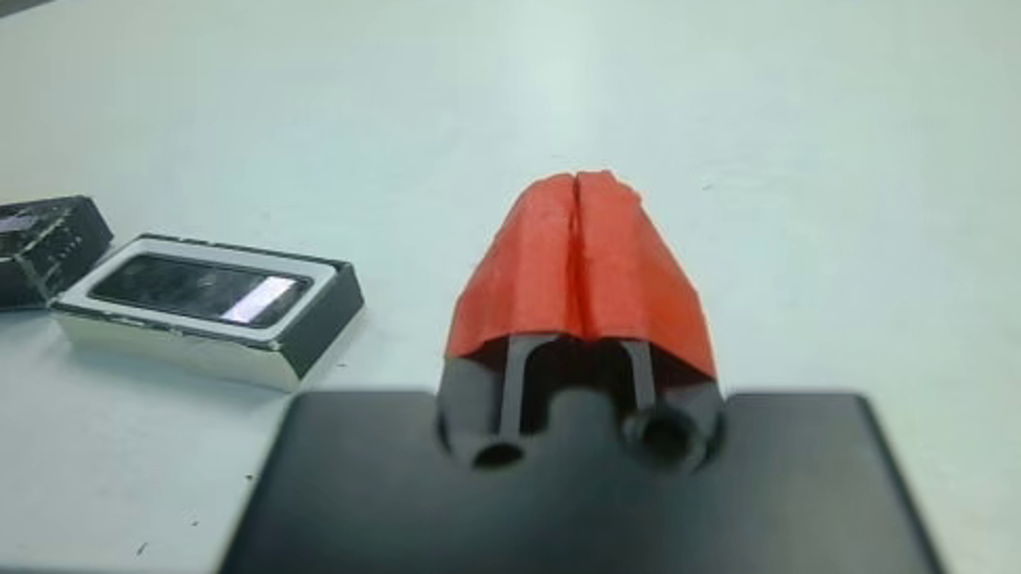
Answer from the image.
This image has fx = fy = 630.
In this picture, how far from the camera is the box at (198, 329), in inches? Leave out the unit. 8.6
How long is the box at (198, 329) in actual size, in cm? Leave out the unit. 10.7
